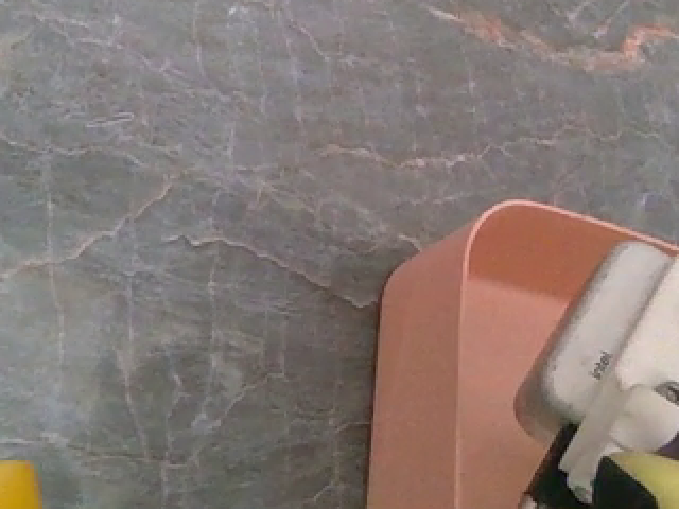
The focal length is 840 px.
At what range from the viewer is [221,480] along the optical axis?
0.648 ft

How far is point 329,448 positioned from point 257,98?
0.307 ft

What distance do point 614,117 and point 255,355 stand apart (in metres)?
0.171

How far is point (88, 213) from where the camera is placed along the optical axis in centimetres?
19.2

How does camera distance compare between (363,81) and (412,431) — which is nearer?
(412,431)

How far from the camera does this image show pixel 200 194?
0.209 meters

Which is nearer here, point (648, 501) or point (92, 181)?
point (648, 501)

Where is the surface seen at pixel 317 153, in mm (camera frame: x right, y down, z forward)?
(-6, -28, 230)

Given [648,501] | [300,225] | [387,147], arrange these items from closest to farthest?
[648,501]
[300,225]
[387,147]

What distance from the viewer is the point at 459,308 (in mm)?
184

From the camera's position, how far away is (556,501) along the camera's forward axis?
0.156 meters

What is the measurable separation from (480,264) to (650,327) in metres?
0.088

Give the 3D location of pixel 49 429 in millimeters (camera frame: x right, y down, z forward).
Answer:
(-62, 37, 179)

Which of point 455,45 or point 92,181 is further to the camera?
point 455,45

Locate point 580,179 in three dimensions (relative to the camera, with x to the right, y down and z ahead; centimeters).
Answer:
(8.2, -2.6, 28.6)

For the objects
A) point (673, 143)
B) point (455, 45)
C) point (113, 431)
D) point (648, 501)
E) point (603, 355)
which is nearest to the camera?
point (648, 501)

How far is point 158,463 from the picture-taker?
190 mm

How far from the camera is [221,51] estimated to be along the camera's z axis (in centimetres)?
22.0

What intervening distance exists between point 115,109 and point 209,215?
0.035 meters

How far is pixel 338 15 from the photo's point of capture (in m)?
0.244

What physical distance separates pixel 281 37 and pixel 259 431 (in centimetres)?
10.7

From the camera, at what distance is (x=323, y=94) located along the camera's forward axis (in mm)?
235

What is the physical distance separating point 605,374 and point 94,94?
13.1cm
